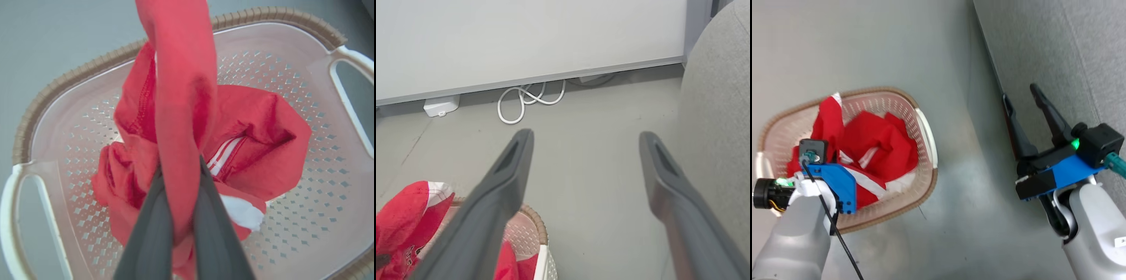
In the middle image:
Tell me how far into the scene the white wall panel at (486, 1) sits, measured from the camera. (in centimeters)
56.8 cm.

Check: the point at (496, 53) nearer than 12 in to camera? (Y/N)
N.

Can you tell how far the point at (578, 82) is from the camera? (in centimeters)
77.7 cm.

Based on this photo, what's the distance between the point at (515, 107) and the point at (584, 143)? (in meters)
0.253 m.

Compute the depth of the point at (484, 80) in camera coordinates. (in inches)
28.7 in.

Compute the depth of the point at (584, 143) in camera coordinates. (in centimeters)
62.3 cm.

